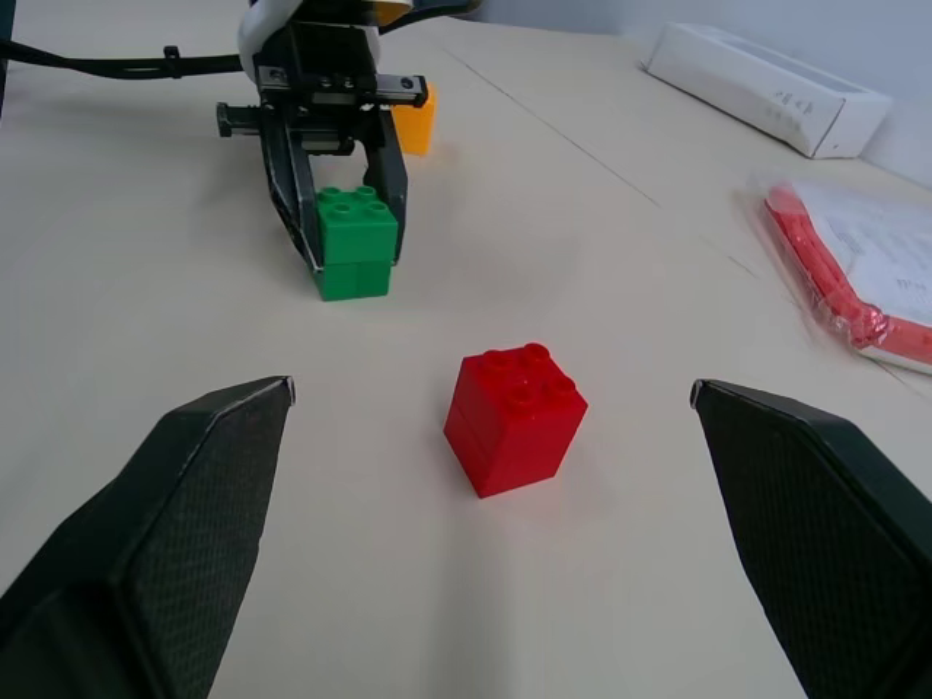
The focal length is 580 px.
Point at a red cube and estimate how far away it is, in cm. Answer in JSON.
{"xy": [519, 408], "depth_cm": 17.2}
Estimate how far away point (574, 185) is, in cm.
40.7
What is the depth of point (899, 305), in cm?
32.3
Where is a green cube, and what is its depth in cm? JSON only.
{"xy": [357, 222], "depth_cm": 23.0}
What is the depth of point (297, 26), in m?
0.25
